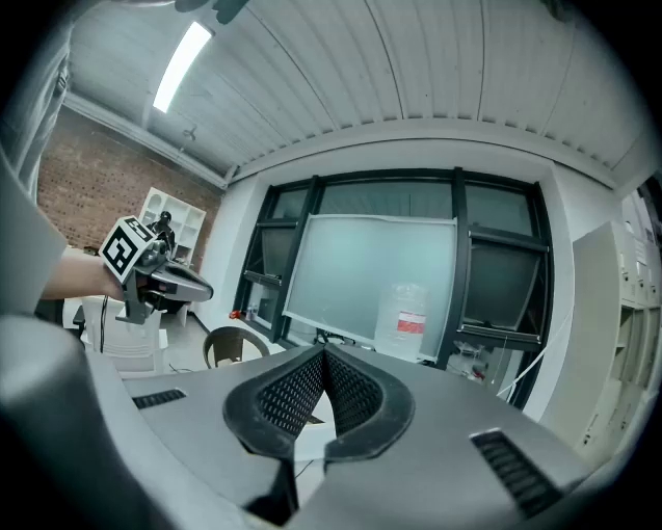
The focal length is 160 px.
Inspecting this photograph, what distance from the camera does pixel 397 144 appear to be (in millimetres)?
1206

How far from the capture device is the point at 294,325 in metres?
1.78

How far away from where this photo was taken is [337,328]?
4.831 ft

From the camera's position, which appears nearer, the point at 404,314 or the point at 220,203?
the point at 404,314

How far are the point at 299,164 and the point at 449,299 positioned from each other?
7.155 ft

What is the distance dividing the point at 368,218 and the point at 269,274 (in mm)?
1480

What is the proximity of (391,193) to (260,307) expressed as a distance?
7.218 ft

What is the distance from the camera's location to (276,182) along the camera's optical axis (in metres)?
2.23

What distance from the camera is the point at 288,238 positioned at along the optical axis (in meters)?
2.01

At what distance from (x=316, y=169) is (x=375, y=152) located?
794 millimetres

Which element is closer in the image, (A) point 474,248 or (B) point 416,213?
(A) point 474,248

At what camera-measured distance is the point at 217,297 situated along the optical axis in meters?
1.92

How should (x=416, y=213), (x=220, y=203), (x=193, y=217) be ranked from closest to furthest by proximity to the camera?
(x=416, y=213), (x=193, y=217), (x=220, y=203)

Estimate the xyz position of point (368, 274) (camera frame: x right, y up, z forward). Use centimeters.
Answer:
(35.2, -9.3, 145.3)

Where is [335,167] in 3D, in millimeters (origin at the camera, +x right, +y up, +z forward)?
(51, 1177, 1723)

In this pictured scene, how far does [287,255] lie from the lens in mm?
1990

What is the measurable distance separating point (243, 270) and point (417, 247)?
2229 millimetres

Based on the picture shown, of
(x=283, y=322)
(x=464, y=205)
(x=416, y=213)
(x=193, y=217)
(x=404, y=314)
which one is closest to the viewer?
(x=404, y=314)

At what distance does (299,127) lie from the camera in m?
1.46

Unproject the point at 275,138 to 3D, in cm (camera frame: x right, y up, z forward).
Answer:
(-71.5, 164.4, 165.5)

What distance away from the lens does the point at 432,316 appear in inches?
45.29

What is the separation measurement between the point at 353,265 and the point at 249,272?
4.820 ft

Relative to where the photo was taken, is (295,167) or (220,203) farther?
(220,203)
